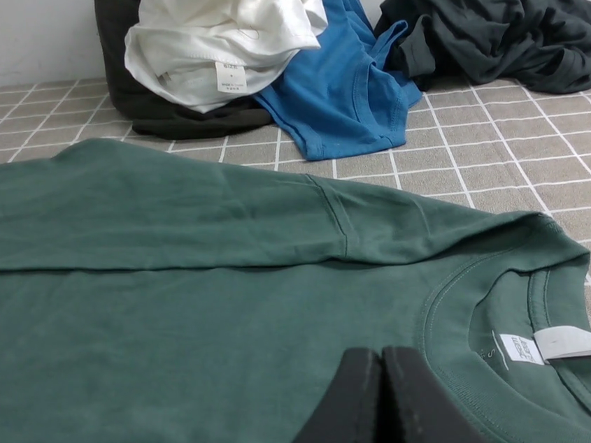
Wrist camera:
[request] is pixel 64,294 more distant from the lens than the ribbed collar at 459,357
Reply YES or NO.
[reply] YES
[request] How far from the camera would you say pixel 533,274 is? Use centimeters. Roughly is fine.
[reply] ~36 cm
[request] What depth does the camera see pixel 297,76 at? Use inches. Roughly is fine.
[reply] ~23 in
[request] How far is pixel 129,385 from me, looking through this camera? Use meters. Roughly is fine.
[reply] ~0.34 m
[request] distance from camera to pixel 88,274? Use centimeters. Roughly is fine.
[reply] ~42 cm
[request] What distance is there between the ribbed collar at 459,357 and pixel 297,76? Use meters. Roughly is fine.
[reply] ~0.35 m
